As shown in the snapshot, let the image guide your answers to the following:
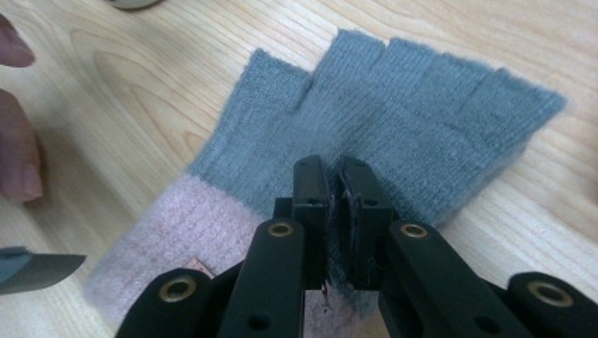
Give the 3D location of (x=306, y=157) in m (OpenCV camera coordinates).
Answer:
(0.003, -0.004, 0.101)

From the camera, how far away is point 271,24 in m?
0.178

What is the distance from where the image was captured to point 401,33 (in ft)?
0.543

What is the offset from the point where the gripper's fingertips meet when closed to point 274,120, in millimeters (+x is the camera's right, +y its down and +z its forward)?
(-18, -25, 2)

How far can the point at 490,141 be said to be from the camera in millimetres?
91

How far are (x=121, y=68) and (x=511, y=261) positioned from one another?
221 mm

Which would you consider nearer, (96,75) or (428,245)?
(428,245)

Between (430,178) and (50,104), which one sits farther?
(50,104)

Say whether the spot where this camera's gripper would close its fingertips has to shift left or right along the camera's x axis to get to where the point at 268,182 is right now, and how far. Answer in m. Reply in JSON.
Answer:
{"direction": "left", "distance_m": 0.019}

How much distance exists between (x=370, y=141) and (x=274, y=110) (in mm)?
38

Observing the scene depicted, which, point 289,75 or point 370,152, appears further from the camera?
point 289,75

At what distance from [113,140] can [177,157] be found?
4.0cm

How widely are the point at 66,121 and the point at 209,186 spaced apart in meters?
0.123

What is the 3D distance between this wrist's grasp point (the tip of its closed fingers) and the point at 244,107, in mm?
43

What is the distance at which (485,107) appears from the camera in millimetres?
93

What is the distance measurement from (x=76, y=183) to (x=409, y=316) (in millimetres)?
169

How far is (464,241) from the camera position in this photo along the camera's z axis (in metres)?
0.127

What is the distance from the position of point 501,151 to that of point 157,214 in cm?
13.4

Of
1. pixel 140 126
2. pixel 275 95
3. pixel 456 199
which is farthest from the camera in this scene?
pixel 140 126

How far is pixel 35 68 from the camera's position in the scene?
0.619 ft

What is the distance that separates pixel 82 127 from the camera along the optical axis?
16.9cm

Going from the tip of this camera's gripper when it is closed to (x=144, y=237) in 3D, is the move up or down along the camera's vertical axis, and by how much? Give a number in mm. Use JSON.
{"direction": "down", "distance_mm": 22}

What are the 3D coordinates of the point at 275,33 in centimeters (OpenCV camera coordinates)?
(-1.3, -7.8, 17.5)

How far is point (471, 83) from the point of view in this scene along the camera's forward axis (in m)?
0.098

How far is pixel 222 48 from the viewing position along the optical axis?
6.93 inches

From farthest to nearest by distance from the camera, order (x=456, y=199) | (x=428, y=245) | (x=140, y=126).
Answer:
(x=140, y=126), (x=456, y=199), (x=428, y=245)

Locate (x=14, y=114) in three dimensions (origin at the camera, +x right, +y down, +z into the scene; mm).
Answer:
(-130, -25, 140)
